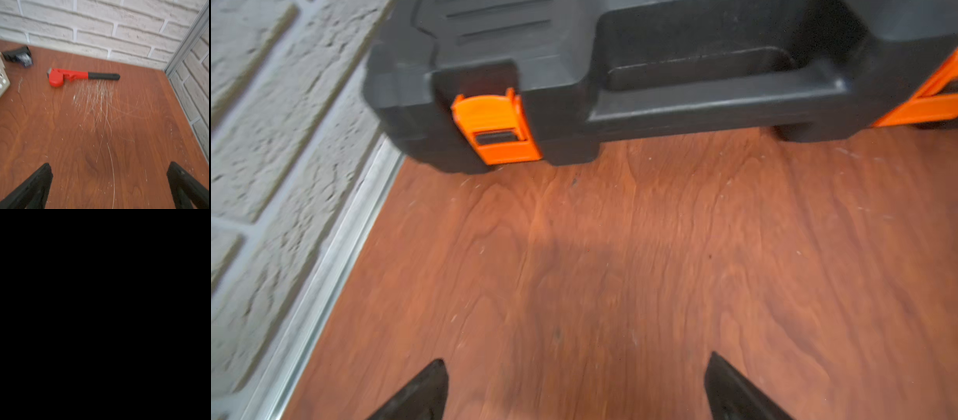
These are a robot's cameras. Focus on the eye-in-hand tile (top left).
Question: How far must the arm move sideways so the gripper is aligned with the red pipe wrench at (x=75, y=76)?
Answer: 9.7 centimeters left

Question: Estimate how far from the lens the red pipe wrench at (x=75, y=76) is.
Answer: 34.5 centimeters

